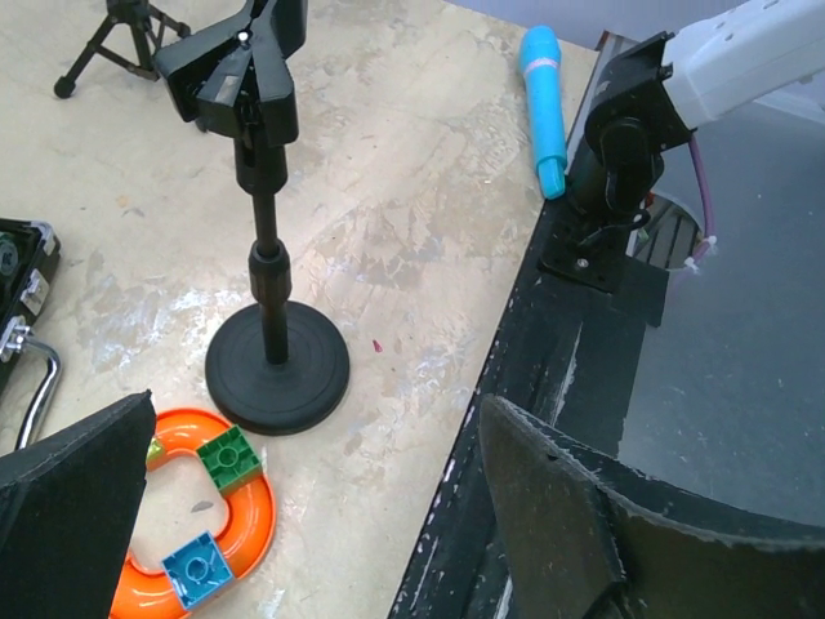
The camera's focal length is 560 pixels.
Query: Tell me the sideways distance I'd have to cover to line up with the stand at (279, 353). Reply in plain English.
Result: The sideways correction needed to align the end effector with the stand at (279, 353) is 40 mm left.
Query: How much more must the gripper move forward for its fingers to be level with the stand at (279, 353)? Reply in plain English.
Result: Along the gripper's pointing direction, the stand at (279, 353) lies ahead of the fingertips by 165 mm.
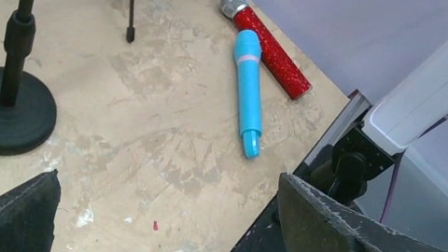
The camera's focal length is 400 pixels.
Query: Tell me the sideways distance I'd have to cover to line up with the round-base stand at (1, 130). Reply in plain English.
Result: The sideways correction needed to align the end effector with the round-base stand at (1, 130) is 190 mm left.
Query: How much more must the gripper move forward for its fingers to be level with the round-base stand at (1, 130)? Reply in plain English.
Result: Along the gripper's pointing direction, the round-base stand at (1, 130) lies ahead of the fingertips by 188 mm.
